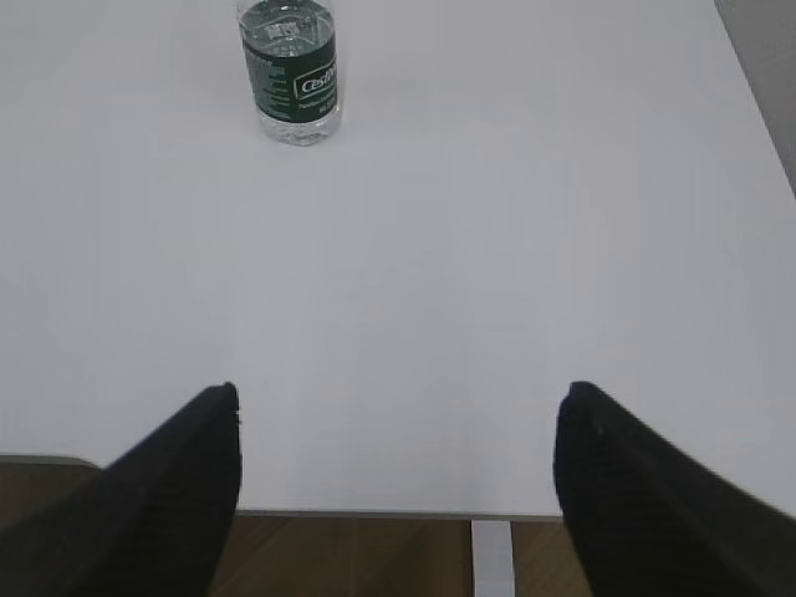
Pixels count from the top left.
Wrist image vertical direction from the gripper's centerline for the bottle at [286, 34] - up
the bottle at [286, 34] distance along gripper axis - 287 mm
L/R of the bottle at [286, 34] w.r.t. gripper - left
